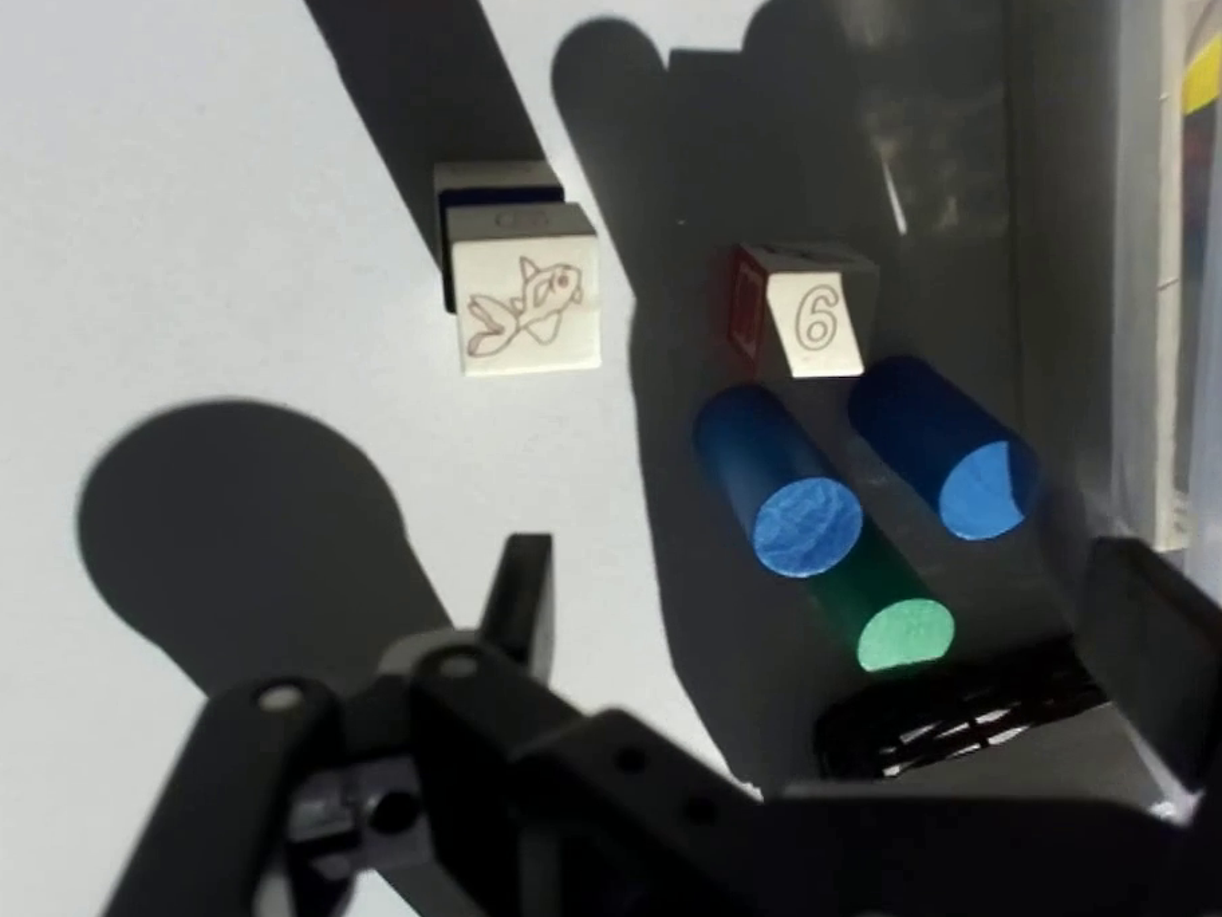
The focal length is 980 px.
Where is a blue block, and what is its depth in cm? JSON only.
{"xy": [808, 527], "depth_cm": 24.5}
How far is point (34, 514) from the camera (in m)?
0.268
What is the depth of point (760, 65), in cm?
24.9
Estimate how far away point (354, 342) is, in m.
0.262
